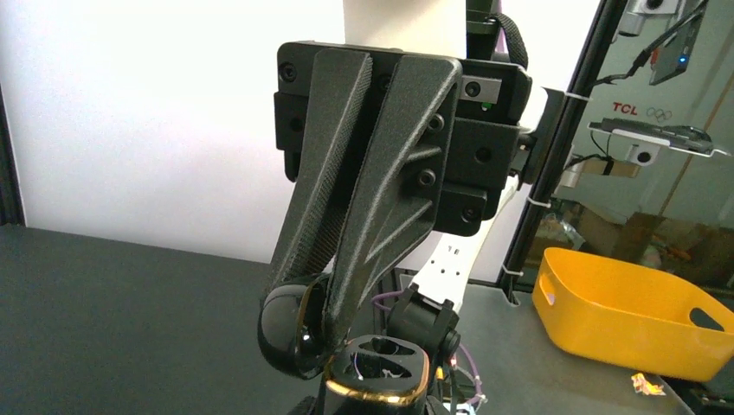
**Question:** From the camera, how far is the yellow bin seen at (592,316)?
**Answer:** I'd say 607 millimeters.

**Question:** Guess the length of the glossy black earbud seen at (289,322).
**Answer:** I'd say 21 millimeters.

**Question:** How wide is the glossy black earbud seen at (289,322) from the gripper's point of view?
**Answer:** About 14 millimeters across.

